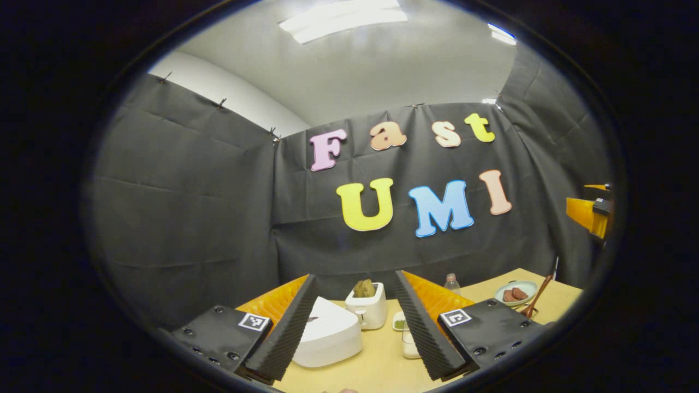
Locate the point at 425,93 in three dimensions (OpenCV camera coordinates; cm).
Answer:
(117.4, -187.2, 207.7)

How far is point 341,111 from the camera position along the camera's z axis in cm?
272.9

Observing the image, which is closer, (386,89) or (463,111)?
(463,111)

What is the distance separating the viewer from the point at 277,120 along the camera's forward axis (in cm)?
222.6

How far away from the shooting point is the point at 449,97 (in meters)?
2.022

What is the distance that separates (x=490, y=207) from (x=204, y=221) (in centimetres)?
157.4

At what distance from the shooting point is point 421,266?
0.799m

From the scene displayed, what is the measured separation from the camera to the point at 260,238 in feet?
3.450

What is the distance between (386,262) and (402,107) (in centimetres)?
123.4

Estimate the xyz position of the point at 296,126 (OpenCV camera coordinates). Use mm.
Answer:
(-939, -1438, 2703)

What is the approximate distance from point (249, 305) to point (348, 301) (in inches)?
23.83

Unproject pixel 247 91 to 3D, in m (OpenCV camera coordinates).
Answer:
(-1.437, -1.696, 1.675)

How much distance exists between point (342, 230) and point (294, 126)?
245.4 centimetres

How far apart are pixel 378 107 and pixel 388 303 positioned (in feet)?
9.920

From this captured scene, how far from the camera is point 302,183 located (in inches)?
47.32

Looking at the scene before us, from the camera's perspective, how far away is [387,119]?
3.716ft

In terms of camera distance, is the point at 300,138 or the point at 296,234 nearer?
the point at 296,234

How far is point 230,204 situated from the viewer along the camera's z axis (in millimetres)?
888

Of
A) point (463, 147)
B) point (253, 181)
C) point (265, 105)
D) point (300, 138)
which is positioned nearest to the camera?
point (463, 147)

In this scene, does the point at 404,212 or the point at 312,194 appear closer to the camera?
the point at 404,212

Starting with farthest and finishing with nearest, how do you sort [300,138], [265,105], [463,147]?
[265,105] → [300,138] → [463,147]

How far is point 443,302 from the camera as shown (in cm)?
7.9
